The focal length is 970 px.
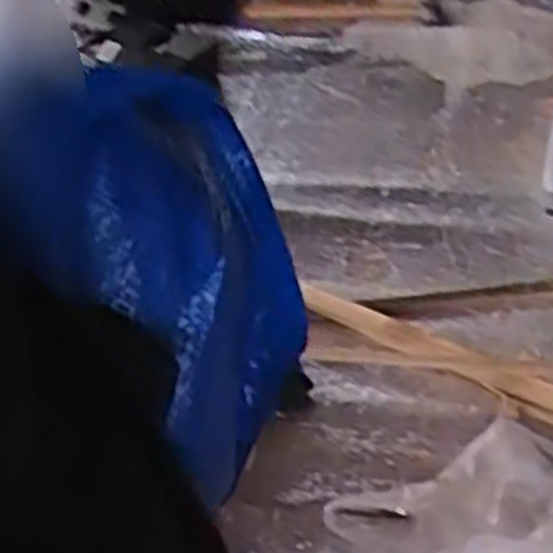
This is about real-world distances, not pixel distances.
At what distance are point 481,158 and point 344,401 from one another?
0.388 metres

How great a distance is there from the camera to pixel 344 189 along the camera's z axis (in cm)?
98.1

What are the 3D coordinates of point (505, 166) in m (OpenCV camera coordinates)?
(0.243, -0.117, 1.032)

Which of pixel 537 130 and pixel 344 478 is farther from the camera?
pixel 537 130

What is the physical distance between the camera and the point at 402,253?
91.9cm

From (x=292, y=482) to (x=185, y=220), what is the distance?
44.8cm

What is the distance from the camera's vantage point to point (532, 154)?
103.8 cm

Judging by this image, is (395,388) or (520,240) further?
(520,240)

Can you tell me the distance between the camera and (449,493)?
2.205 feet

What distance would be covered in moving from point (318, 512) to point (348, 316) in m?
0.204

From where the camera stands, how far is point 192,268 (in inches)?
12.26

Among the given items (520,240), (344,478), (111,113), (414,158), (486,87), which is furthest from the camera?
(486,87)

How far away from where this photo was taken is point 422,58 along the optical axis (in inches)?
47.51

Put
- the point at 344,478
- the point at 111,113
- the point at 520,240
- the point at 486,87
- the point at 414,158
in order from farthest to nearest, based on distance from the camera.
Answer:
the point at 486,87, the point at 414,158, the point at 520,240, the point at 344,478, the point at 111,113

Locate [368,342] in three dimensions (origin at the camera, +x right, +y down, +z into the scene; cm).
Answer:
(7.8, 5.5, 81.9)

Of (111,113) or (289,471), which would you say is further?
(289,471)

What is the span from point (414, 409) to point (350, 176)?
32.4cm

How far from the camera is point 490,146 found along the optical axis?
3.475 ft

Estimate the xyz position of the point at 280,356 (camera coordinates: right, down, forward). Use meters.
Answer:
(0.002, 0.031, 0.373)

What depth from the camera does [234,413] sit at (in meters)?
0.356

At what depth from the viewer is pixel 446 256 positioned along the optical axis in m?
0.904

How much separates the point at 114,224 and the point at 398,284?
608 mm

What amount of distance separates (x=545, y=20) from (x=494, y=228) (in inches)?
15.96
